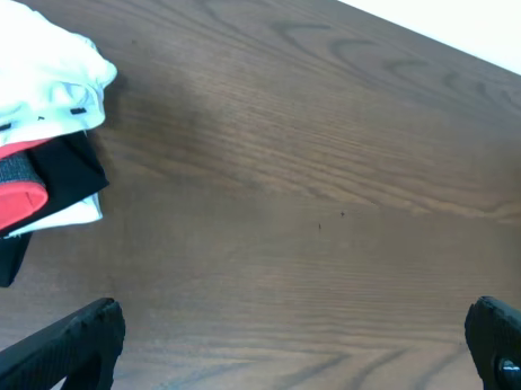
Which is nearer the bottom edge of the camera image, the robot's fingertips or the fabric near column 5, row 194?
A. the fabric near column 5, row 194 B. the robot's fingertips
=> B.
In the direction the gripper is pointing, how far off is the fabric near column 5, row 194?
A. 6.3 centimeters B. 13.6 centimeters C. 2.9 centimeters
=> B.
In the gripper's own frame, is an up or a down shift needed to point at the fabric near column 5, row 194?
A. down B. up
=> A.
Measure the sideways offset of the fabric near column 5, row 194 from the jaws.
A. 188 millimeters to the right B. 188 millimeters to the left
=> B.
